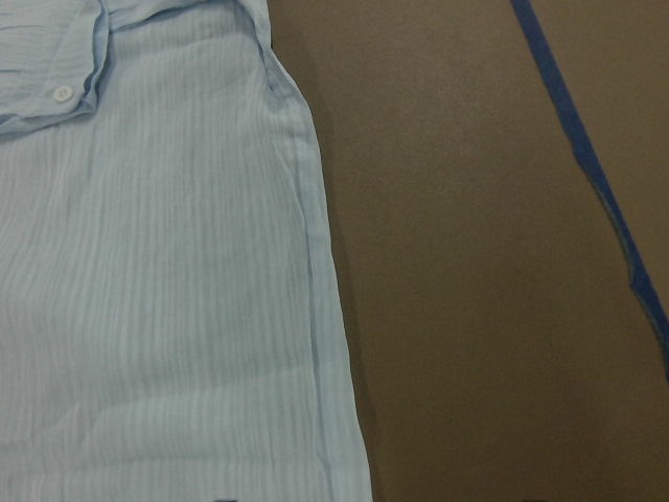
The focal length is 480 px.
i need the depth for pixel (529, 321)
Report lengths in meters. 0.22
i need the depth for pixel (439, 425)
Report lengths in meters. 0.21
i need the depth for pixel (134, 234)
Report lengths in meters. 0.27
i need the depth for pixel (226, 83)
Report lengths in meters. 0.29
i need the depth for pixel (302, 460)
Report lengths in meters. 0.21
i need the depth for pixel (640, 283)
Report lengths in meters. 0.21
